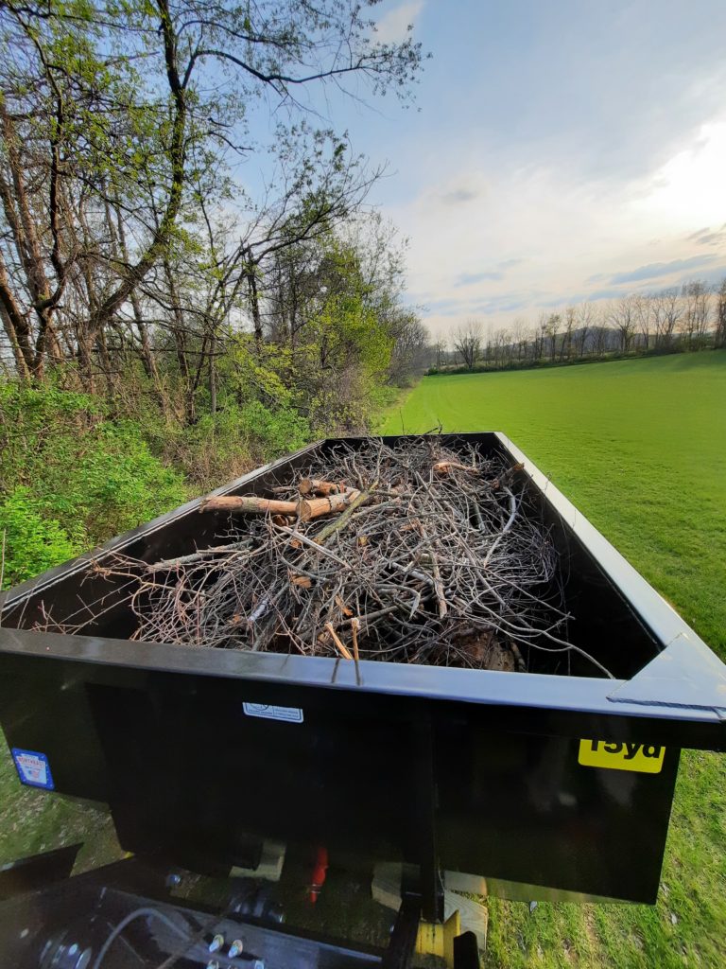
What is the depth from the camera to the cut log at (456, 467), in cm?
322.3
